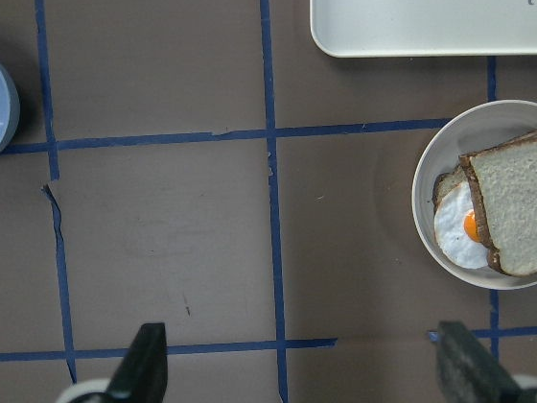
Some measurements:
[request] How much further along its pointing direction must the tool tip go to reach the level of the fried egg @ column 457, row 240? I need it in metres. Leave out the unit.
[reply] 0.309
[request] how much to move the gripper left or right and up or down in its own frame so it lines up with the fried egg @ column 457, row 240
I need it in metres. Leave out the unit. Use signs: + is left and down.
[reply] (-0.191, 0.047)
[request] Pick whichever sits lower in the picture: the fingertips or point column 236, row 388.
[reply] point column 236, row 388
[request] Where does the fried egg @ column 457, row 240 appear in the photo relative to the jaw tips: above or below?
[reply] above
